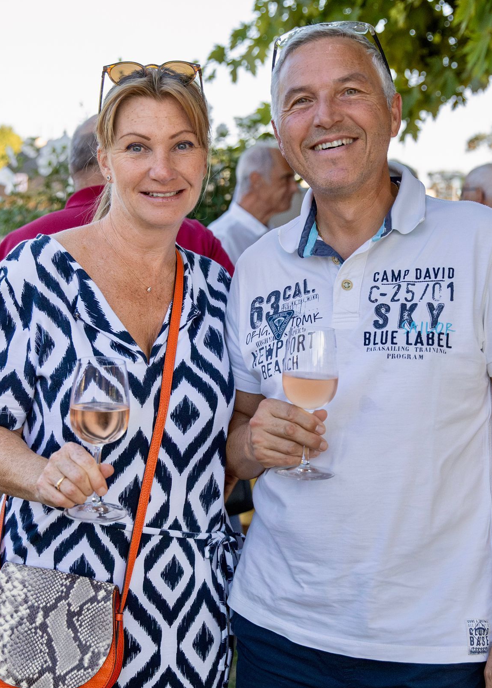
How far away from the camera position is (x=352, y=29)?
6.57ft

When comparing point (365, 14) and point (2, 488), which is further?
point (365, 14)

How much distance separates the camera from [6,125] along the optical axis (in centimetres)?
5356

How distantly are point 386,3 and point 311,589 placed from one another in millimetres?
5088

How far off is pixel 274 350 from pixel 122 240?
49 centimetres

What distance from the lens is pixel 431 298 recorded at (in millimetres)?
1784

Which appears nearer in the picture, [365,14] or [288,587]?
[288,587]

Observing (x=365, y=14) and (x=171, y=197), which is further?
(x=365, y=14)

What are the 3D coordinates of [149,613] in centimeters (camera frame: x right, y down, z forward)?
(-22, 62, 184)

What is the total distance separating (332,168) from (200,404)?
25.8 inches

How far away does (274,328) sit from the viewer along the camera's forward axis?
200 cm

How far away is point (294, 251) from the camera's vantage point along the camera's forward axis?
2.02 meters

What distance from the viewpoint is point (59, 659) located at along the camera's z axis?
1.71 meters

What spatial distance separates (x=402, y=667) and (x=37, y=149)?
5.92 meters

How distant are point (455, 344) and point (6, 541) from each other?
44.2 inches

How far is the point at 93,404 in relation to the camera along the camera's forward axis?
5.36ft

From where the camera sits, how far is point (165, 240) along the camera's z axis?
2076 mm

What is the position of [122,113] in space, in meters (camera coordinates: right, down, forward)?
(-0.31, -0.58, 2.02)

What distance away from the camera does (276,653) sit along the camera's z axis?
73.6 inches

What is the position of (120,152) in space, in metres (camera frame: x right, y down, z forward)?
(-0.32, -0.48, 2.03)

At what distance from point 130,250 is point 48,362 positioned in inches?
15.2
